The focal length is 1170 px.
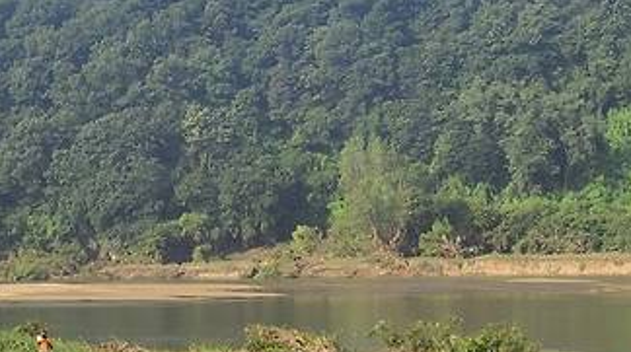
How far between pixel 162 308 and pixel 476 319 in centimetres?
2290

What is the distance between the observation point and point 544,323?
52.6 metres

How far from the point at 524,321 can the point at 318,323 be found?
10.3 m

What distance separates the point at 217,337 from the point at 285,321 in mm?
9165

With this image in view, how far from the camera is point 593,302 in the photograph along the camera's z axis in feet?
212

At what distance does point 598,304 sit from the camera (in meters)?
63.0

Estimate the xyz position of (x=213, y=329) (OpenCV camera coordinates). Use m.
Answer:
(-4.77, 7.20, 54.60)

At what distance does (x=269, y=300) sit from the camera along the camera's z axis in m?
76.5

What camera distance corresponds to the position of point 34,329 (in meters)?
40.0

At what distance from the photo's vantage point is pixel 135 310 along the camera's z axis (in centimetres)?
7039

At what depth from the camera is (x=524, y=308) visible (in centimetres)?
6210

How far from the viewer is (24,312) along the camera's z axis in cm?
7116

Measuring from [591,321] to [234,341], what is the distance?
54.3 feet

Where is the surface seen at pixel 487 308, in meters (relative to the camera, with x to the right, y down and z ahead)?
(9.47, 7.28, 63.53)

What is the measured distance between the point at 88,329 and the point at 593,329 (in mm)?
24423

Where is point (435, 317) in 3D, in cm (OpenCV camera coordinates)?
(606, 720, 5866)

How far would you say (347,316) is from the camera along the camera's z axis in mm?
62586
